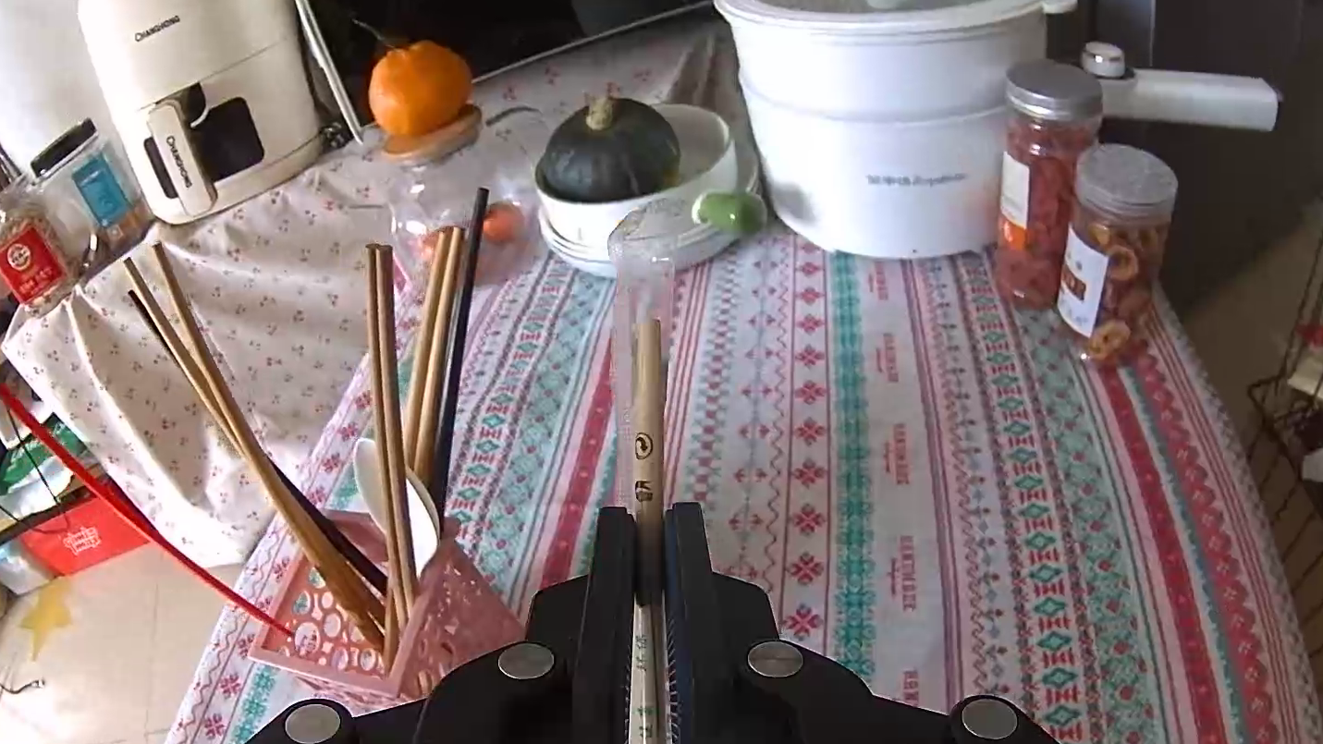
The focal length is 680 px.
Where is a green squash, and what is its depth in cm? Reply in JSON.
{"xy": [612, 149], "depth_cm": 46.2}
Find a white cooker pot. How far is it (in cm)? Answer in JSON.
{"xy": [869, 69], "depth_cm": 35.0}
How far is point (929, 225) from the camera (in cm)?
41.0
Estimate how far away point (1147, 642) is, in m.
0.218
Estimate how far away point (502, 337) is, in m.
0.485
